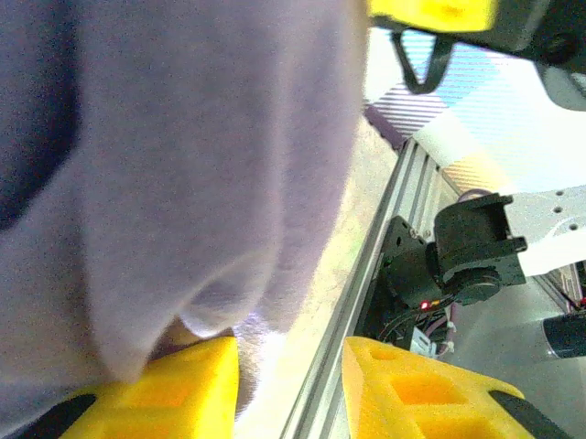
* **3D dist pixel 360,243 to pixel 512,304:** 0.355 m
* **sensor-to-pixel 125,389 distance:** 0.066 m
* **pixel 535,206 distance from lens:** 0.304 m
